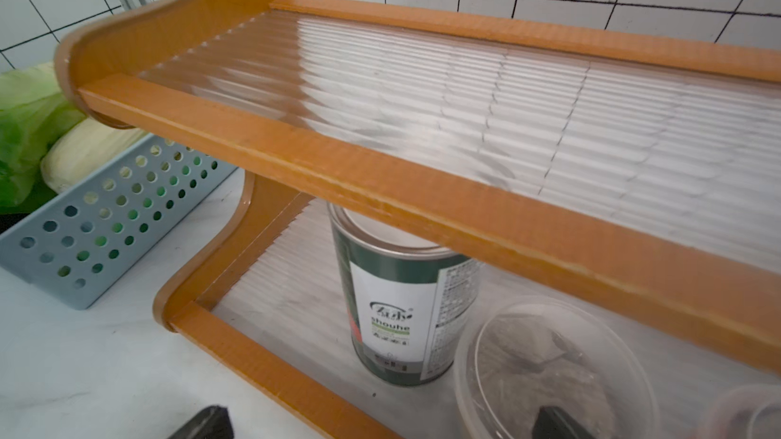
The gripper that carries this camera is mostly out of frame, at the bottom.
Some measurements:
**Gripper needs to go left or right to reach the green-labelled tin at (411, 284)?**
The green-labelled tin at (411, 284)? right.

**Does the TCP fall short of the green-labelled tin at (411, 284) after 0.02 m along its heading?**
yes

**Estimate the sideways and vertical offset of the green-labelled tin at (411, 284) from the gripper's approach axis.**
The gripper should go 0.010 m right and 0.023 m up.

